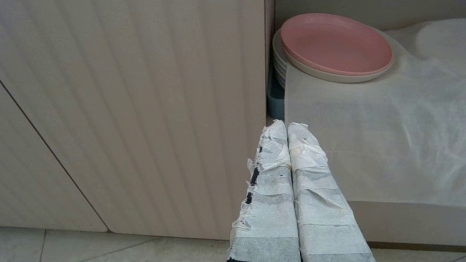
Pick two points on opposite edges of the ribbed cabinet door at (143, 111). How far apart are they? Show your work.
True size ≈ 37.8 cm
Endpoints: (23, 111), (265, 111)
Apparent size = 265 - 23 = 242 px
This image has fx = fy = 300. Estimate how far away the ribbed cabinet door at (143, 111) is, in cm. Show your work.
Distance = focal length × true size / apparent size = 300 × 37.8 / 242 = 46.9 cm
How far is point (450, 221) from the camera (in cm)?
63.3
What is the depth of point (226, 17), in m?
0.35
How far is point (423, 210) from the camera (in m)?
0.61
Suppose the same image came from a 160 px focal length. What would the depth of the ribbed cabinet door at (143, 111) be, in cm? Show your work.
Distance = focal length × true size / apparent size = 160 × 37.8 / 242 = 25.0 cm
